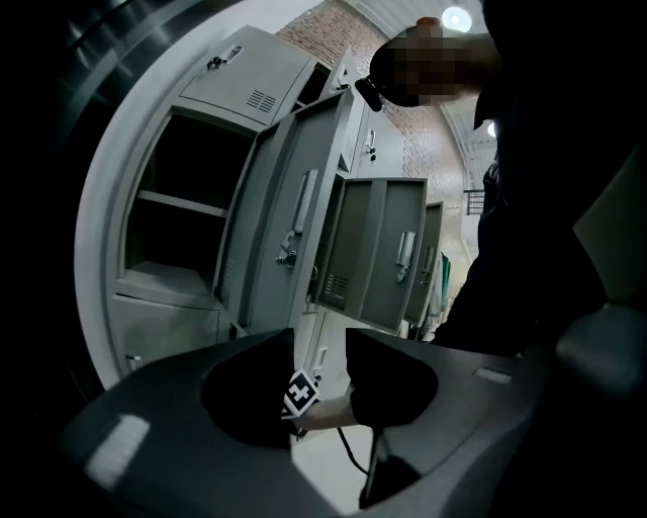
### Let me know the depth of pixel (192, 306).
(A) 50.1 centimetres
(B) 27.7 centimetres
(B) 27.7 centimetres

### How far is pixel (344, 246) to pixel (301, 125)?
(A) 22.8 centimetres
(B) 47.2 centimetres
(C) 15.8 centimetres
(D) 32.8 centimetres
(D) 32.8 centimetres

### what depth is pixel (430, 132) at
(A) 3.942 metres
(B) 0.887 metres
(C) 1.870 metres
(C) 1.870 metres

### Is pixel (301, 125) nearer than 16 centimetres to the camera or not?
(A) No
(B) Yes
(A) No

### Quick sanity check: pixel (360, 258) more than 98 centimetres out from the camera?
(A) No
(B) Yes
(A) No

